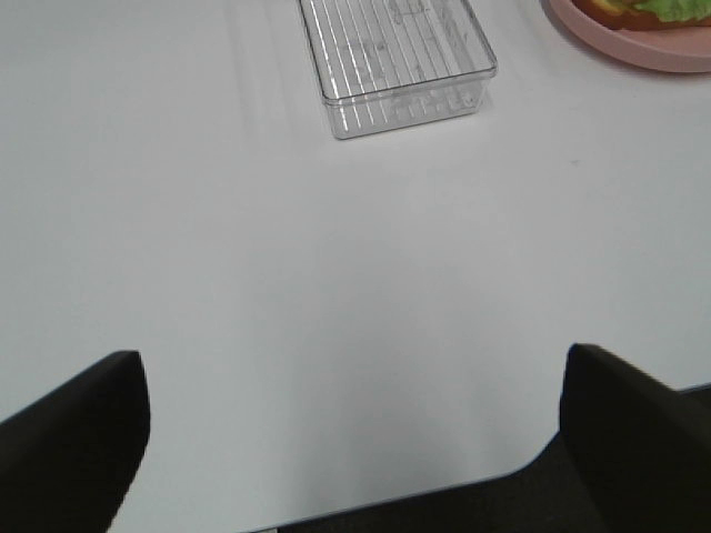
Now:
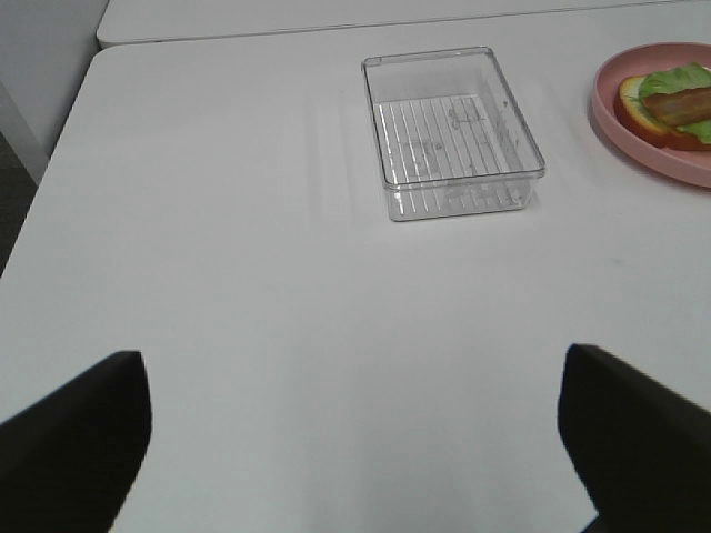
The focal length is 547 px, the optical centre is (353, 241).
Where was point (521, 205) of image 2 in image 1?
[473, 109]
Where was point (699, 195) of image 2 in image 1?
[656, 80]
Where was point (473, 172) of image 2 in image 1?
[421, 75]
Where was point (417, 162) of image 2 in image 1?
[358, 67]
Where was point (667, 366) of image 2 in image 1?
[625, 268]
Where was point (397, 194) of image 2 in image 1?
[339, 110]
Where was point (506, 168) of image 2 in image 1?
[455, 67]
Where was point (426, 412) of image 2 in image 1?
[388, 343]
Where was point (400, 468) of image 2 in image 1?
[367, 403]
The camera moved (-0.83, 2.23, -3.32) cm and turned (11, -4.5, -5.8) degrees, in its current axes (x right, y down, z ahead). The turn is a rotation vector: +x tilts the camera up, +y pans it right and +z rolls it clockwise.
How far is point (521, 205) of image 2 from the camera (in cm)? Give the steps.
In image 1: (473, 109)
Lens distortion: small
Without the rotation = (473, 109) rotated by (-11, 4.5, 5.8) degrees = (523, 230)
Shift in y = 230 - 205 = 25 px
Pixels from centre = 230 - 241 = -11 px
Depth = (focal length * move down - pixels from centre * move ahead) / shift = (547 * 2.23 - (-11) * (-3.32)) / 25 = (1219.81 - 36.52) / 25 = 1183.29 / 25 = 47.3 cm
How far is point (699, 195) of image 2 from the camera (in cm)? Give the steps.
In image 1: (656, 80)
Lens distortion: small
Without the rotation = (656, 80) rotated by (-11, 4.5, 5.8) degrees = (714, 218)
Shift in y = 218 - 195 = 23 px
Pixels from centre = 218 - 241 = -23 px
Depth = (focal length * move down - pixels from centre * move ahead) / shift = (547 * 2.23 - (-23) * (-3.32)) / 23 = (1219.81 - 76.36) / 23 = 1143.45 / 23 = 49.7 cm
